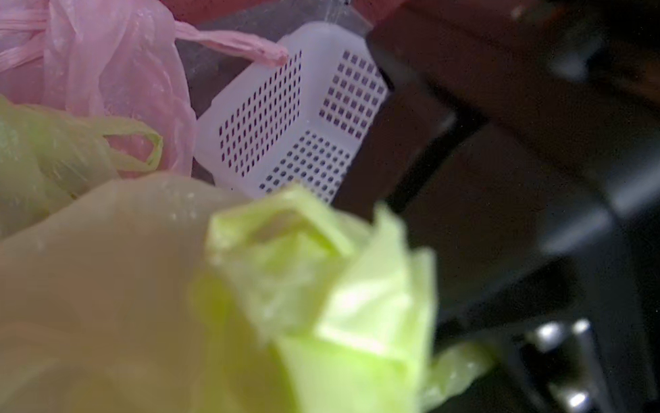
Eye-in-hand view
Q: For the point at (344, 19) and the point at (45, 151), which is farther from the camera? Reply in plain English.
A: The point at (344, 19) is further.
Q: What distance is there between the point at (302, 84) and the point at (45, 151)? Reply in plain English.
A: They're about 34.3 cm apart.
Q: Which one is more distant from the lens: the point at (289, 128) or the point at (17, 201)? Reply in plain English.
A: The more distant is the point at (289, 128).
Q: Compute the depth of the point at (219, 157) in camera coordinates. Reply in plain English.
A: It's about 43.0 cm away.
